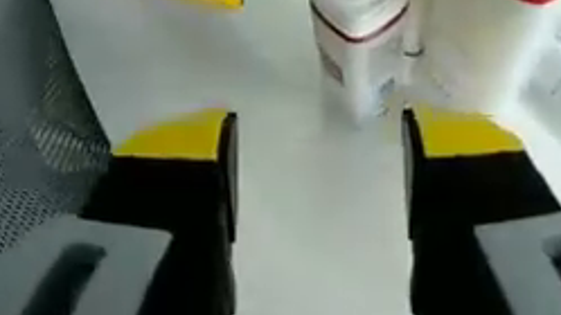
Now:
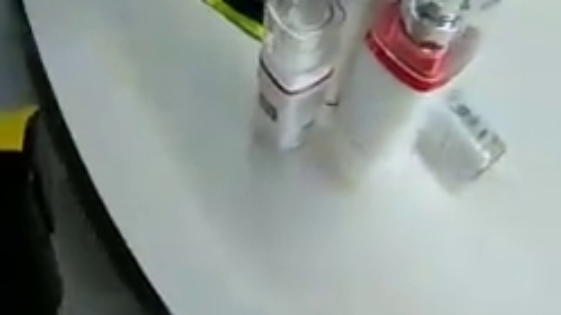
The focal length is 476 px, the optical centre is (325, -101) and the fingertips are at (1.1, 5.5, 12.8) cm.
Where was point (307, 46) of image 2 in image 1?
out of view
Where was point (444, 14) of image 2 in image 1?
out of view
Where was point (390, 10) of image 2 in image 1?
out of view
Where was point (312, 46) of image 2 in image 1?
out of view
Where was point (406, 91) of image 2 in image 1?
[514, 7]
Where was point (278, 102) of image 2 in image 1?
[342, 56]
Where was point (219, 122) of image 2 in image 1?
[283, 102]
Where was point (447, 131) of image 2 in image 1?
[560, 72]
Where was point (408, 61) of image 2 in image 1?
out of view
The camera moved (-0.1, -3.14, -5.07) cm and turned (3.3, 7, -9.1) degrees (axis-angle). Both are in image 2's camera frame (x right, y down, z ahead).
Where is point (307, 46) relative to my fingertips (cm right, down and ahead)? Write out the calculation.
Match in image 1: out of view, so can't triangulate
Estimated depth ≈ 18.4 cm
Right of the camera ≈ -0.7 cm
Down from the camera ≈ 5.9 cm
From the fingertips = (right, down, depth) - fingertips = (-0.7, 5.9, 18.4) - (1.1, 5.5, 12.8) = (-1.8, 0.4, 5.6) cm
Between the fingers? no
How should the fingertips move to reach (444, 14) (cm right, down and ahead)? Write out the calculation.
Match in image 1: out of view, so can't triangulate
Estimated depth ≈ 16.0 cm
Right of the camera ≈ 4.2 cm
Down from the camera ≈ 4.0 cm
From the fingertips = (right, down, depth) - fingertips = (4.2, 4.0, 16.0) - (1.1, 5.5, 12.8) = (3.1, -1.5, 3.2) cm
Between the fingers? no
